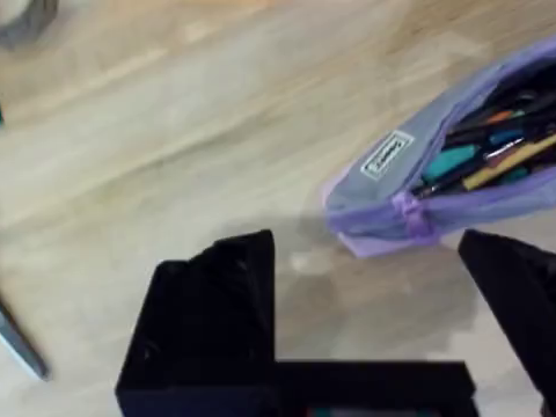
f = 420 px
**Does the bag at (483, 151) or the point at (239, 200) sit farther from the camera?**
I think the point at (239, 200).

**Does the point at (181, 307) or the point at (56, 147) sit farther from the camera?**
I think the point at (56, 147).

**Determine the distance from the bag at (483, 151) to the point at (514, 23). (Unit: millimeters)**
~136mm

